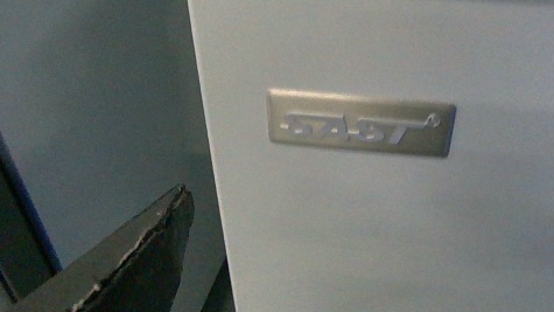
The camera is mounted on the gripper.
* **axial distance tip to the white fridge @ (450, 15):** 9.0 cm
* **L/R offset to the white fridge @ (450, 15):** 3.4 cm to the right
